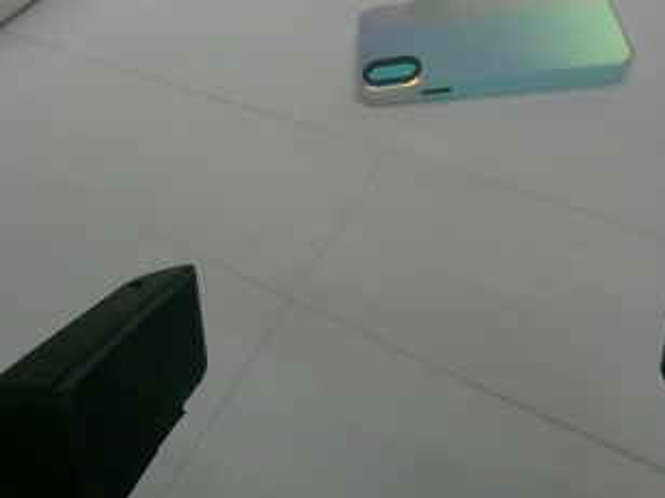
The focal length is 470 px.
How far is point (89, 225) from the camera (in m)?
0.243
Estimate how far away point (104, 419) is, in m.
0.064
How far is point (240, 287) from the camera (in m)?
0.213
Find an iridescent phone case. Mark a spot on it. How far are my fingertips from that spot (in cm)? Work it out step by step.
Where the fingertips would meet: at (425, 285), depth ~ 11.2 cm
Iridescent phone case: at (448, 48), depth ~ 26.5 cm
Ahead = object depth - fingertip depth = 26.5 - 11.2 = 15.3 cm
Right of the fingertips ~ 2.5 cm
Down from the fingertips ~ -12.6 cm
Total distance = sqrt(ahead**2 + right**2 + down**2) = sqrt(15.3**2 + 2.5**2 + (-12.6)**2) = 20.0 cm
